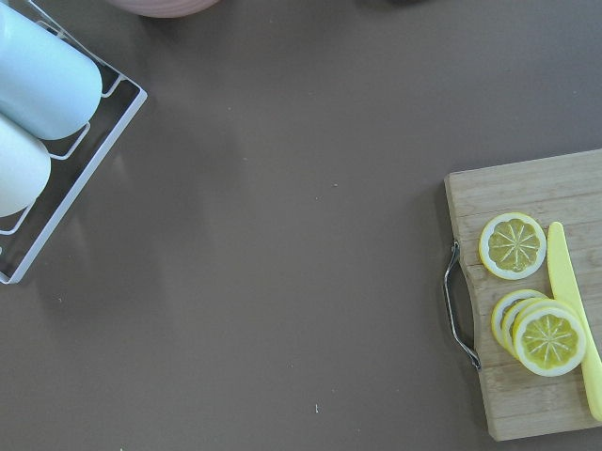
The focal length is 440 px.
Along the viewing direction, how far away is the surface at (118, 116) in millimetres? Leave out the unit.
437
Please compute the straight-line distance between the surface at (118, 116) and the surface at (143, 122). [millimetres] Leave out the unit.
27
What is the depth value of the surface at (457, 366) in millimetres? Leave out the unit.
399
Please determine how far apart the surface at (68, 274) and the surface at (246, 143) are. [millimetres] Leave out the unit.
217
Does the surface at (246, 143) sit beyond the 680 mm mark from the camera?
No
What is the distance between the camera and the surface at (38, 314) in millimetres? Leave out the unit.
425
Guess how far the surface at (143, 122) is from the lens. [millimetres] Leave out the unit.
436
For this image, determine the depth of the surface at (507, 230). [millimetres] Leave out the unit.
389
